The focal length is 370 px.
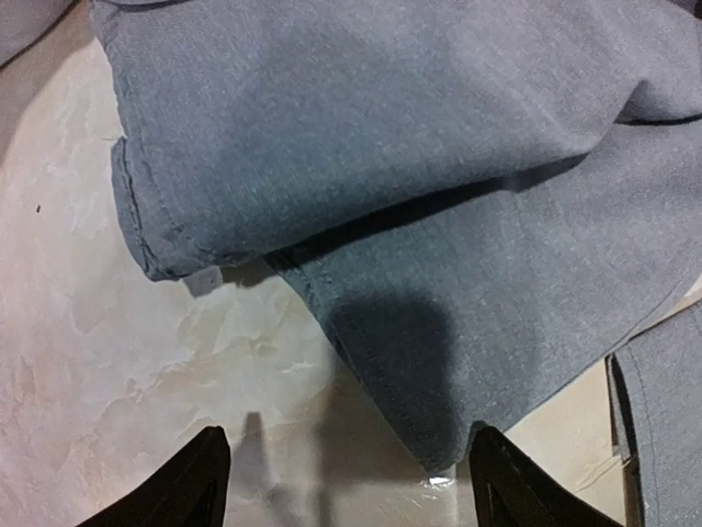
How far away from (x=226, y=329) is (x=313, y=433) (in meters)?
0.048

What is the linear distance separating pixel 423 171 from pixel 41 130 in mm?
199

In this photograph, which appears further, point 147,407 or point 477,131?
point 147,407

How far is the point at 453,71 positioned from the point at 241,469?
158mm

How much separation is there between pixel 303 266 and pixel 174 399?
74 mm

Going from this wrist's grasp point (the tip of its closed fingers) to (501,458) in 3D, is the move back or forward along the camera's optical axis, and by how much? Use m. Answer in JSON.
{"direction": "back", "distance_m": 0.019}

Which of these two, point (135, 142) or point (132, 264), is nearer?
point (135, 142)

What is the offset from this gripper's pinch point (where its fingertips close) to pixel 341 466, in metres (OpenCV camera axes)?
(-0.003, 0.022, 0.027)

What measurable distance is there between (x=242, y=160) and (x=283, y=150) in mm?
11

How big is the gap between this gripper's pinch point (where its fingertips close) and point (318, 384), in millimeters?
33

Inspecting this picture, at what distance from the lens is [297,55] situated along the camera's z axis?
125mm

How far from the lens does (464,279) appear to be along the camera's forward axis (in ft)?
0.389

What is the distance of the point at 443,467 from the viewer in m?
0.111

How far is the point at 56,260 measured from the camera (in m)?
0.138

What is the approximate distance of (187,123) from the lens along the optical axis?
0.119 metres

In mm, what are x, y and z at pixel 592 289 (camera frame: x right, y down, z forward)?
(87, 11, 113)

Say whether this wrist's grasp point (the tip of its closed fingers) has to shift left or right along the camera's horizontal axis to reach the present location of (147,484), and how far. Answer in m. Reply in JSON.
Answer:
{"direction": "left", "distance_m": 0.043}

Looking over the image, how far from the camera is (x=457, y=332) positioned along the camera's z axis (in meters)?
0.116

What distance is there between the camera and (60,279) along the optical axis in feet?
0.449

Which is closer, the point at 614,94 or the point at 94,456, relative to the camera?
the point at 614,94

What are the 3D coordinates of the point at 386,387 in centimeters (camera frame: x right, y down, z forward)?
(1.2, 4.2, 11.6)

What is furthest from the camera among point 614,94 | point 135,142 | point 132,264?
point 132,264

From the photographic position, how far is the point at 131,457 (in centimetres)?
12.7

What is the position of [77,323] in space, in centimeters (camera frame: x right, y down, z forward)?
(-12.0, 2.9, 13.4)

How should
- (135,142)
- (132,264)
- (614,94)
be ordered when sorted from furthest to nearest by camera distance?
(132,264) → (135,142) → (614,94)

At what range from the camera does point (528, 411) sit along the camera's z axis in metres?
0.111

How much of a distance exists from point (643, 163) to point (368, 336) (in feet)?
0.401
